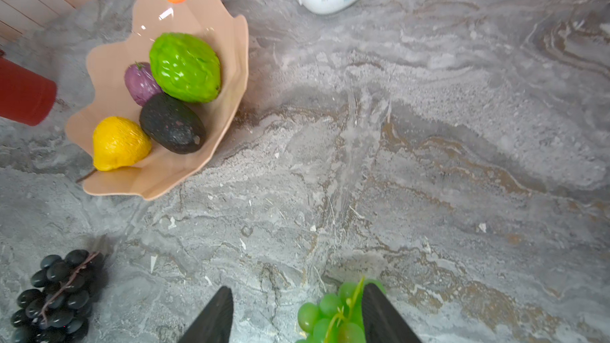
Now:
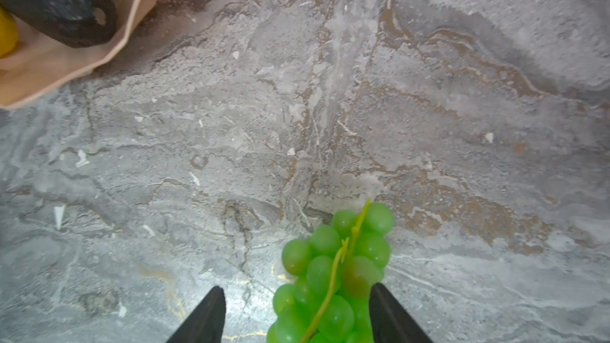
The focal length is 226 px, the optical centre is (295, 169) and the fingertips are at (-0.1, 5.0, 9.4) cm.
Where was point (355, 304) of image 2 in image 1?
out of view
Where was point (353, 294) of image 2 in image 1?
out of view
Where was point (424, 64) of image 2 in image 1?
[419, 164]
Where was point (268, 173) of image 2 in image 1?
[295, 244]
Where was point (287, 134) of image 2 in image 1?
[311, 214]
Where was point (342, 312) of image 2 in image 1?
out of view
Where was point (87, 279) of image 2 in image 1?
[163, 314]
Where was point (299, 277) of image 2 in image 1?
[309, 334]
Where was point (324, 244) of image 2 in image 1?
[328, 309]
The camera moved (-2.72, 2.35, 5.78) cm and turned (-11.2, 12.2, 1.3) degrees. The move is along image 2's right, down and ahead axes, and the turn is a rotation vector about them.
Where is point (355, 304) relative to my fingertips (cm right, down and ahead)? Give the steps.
In image 1: out of view, so can't triangulate
Depth ≈ 10.9 cm
Right of the camera ≈ 2.9 cm
Down from the camera ≈ 6.1 cm
From the fingertips = (right, down, depth) - fingertips = (2.9, 6.1, 10.9) - (-0.1, 5.0, 9.4) = (3.0, 1.1, 1.5) cm
Would closing now pinch that exact spot? maybe
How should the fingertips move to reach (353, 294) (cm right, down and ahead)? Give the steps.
In image 1: out of view, so can't triangulate
Depth ≈ 10.8 cm
Right of the camera ≈ 2.8 cm
Down from the camera ≈ 5.7 cm
From the fingertips = (right, down, depth) - fingertips = (2.8, 5.7, 10.8) - (-0.1, 5.0, 9.4) = (2.9, 0.7, 1.4) cm
Would closing now pinch that exact spot? maybe
